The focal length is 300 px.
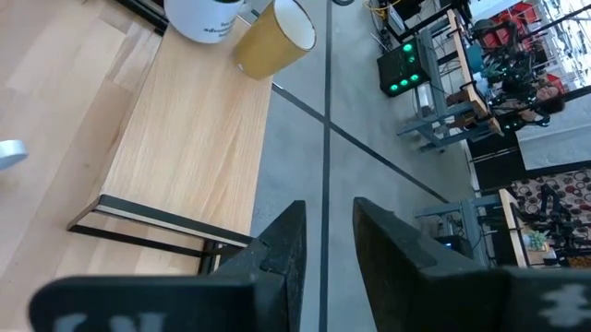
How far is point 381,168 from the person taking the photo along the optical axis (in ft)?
9.341

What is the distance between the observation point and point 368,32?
11.760 ft

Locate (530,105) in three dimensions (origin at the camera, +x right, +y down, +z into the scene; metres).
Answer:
(2.420, -0.600, 3.036)

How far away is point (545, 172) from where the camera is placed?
13.776 ft

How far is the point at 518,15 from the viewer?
343.2cm

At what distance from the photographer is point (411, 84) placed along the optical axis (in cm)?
324.9

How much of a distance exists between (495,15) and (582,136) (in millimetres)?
2138

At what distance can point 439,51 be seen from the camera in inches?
131.93

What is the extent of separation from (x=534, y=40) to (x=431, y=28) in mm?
1130

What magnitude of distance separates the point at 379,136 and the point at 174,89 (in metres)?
2.773

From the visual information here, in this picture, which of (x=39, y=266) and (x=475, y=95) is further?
(x=475, y=95)

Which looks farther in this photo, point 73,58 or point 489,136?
point 489,136

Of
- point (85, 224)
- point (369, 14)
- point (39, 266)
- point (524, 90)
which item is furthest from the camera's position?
point (369, 14)

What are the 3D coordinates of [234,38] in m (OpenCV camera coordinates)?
(-0.106, -0.224, 0.530)

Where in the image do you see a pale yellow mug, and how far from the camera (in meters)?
(276,37), 0.449 meters

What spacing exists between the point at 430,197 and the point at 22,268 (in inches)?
142.64

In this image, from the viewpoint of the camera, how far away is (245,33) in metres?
0.504

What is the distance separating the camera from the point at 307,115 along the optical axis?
7.490 ft
